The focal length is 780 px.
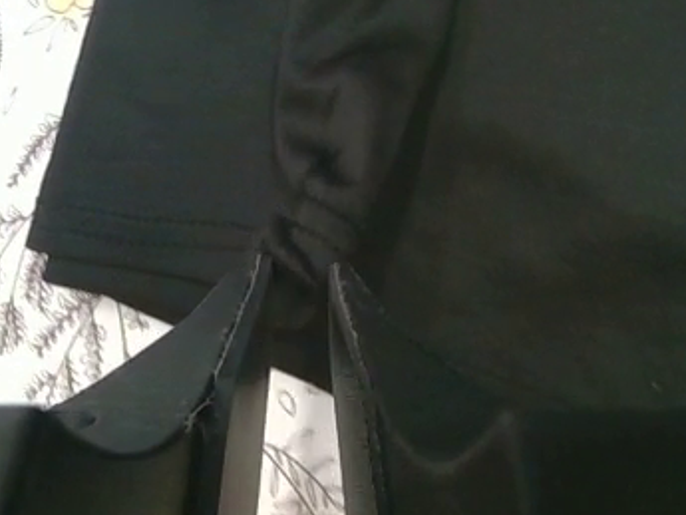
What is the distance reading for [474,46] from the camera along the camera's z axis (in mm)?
184

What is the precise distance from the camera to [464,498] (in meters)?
0.042

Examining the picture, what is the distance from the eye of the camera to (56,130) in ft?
0.688

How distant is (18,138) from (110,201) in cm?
3.8

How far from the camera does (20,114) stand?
21.2 centimetres

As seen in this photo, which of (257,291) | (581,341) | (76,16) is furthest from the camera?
(76,16)

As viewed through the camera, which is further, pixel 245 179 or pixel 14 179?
pixel 14 179

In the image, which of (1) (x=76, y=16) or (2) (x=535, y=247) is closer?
(2) (x=535, y=247)

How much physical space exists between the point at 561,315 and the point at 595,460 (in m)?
0.155

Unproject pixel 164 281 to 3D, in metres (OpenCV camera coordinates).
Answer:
(-0.046, 0.006, 0.200)

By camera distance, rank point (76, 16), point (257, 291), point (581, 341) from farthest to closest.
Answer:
point (76, 16), point (581, 341), point (257, 291)

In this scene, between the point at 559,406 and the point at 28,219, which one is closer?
the point at 559,406

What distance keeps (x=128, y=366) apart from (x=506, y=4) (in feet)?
0.432

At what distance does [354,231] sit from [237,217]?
30 mm

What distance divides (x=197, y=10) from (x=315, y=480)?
12.2 cm

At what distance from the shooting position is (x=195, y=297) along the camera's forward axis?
199mm

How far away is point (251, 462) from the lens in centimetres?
11.4

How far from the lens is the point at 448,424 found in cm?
7.4

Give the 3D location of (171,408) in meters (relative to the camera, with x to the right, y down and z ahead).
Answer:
(-0.017, 0.015, 0.079)

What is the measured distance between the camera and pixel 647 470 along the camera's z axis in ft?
0.108

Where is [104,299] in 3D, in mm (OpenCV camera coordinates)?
(-65, 11, 210)

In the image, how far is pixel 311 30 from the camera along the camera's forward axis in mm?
183

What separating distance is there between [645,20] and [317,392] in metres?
0.117
